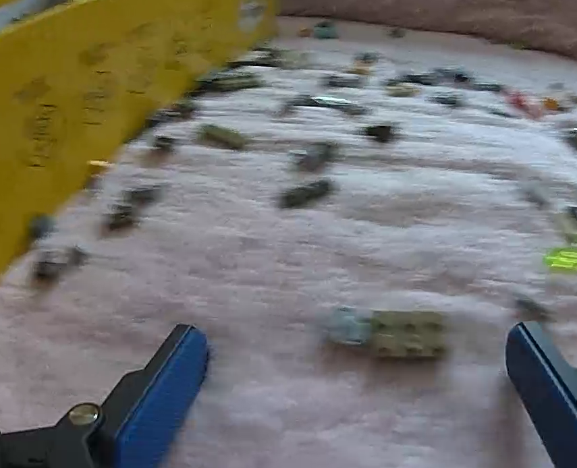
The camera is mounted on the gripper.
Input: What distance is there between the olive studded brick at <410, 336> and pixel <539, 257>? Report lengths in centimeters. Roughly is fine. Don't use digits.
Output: seven centimetres
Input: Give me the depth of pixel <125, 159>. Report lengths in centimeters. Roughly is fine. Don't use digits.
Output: twenty centimetres
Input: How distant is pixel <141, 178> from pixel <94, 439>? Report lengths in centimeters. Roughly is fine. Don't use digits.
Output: fourteen centimetres
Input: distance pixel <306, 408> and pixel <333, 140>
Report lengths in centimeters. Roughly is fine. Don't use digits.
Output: thirteen centimetres
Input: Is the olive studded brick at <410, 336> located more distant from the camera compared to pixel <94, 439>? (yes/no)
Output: yes
